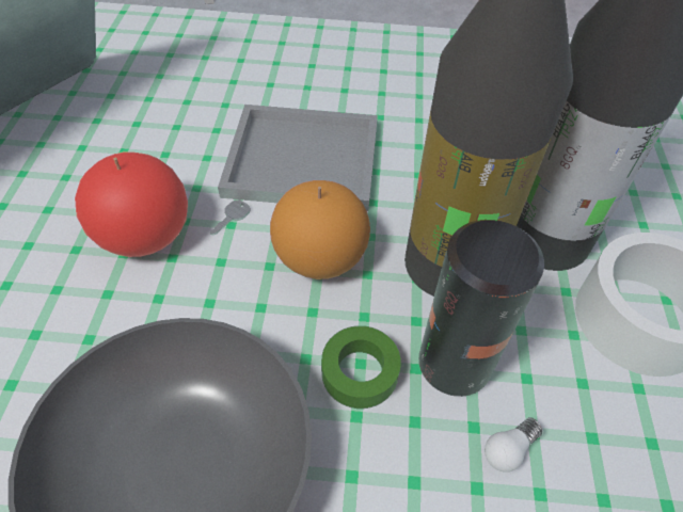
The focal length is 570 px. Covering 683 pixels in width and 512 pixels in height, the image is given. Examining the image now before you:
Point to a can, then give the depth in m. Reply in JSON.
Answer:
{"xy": [478, 304], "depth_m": 0.307}

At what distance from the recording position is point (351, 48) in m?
0.661

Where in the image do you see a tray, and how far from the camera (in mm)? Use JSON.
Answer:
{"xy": [298, 153], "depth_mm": 546}

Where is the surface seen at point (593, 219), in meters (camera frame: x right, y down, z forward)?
(0.187, -0.027, 0.420)

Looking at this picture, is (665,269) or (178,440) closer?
(178,440)

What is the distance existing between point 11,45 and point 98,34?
0.554ft

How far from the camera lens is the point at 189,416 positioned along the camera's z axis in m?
0.384

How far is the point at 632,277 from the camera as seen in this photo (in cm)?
46.2

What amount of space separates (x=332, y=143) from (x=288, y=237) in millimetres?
173

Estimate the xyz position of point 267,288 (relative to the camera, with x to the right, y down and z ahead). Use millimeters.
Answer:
(-59, 26, 453)

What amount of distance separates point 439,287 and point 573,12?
2.292 metres

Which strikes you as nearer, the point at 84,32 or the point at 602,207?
the point at 602,207

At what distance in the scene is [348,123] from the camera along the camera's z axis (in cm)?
56.8

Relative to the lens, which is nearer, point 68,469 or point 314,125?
point 68,469

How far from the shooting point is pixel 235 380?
389 mm

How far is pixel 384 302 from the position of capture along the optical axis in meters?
0.448

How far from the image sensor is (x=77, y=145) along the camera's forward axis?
21.65 inches

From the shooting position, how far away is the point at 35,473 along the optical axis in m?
0.334

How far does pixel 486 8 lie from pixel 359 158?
26.0cm
